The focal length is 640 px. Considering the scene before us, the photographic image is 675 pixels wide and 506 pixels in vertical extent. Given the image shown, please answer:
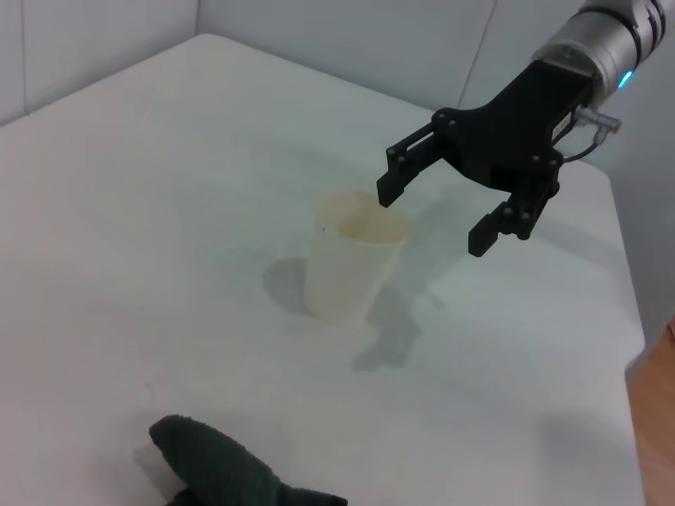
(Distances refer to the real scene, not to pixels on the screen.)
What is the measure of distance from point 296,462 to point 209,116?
0.440 m

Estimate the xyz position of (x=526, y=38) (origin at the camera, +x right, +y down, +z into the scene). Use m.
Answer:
(0.247, -0.274, 0.815)

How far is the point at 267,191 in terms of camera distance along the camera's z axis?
600 millimetres

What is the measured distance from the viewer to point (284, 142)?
691mm

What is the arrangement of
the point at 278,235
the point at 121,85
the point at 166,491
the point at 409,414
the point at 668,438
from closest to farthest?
the point at 166,491
the point at 409,414
the point at 278,235
the point at 121,85
the point at 668,438

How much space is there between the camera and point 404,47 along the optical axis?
0.852m

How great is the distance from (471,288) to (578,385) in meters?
0.117

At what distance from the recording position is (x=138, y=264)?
0.470 metres

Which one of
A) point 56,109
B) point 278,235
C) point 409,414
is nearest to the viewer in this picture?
point 409,414

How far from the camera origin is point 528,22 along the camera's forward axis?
0.805 m

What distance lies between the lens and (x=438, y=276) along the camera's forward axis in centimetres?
55.6

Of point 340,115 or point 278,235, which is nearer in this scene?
point 278,235

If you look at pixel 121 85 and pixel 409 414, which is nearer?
pixel 409 414

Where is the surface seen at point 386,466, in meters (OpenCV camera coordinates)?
(0.033, 0.124, 0.379)

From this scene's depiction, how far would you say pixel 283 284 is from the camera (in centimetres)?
49.3

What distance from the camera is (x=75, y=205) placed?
508 millimetres

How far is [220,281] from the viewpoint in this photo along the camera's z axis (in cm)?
47.7

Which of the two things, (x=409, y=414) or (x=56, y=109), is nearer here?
(x=409, y=414)

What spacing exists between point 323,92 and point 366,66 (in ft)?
0.277

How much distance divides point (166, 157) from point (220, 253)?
0.149m

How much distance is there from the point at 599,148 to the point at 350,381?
0.577 m

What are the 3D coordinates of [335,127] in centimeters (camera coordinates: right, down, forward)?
(0.6, -15.2, 75.9)

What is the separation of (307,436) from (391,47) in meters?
0.617
